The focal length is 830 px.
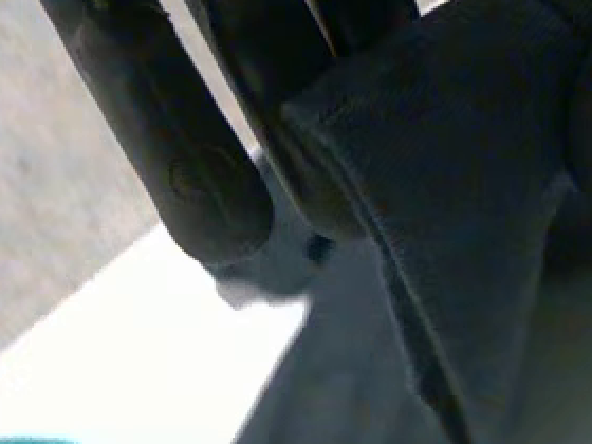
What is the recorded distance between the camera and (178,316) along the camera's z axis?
0.478m

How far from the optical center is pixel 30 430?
490mm

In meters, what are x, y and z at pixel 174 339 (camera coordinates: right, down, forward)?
(-0.062, 0.062, 0.451)

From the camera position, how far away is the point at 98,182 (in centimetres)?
68.3

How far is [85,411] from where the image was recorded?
454 mm

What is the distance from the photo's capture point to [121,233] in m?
0.695

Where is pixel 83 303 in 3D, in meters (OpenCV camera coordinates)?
(-0.155, 0.061, 0.651)

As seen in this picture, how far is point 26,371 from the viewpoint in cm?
60.2

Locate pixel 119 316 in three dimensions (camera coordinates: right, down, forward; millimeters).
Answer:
(-111, 61, 562)

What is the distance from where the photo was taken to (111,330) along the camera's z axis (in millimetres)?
542

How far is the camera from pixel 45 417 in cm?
49.4

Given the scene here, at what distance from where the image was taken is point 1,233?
0.670 metres
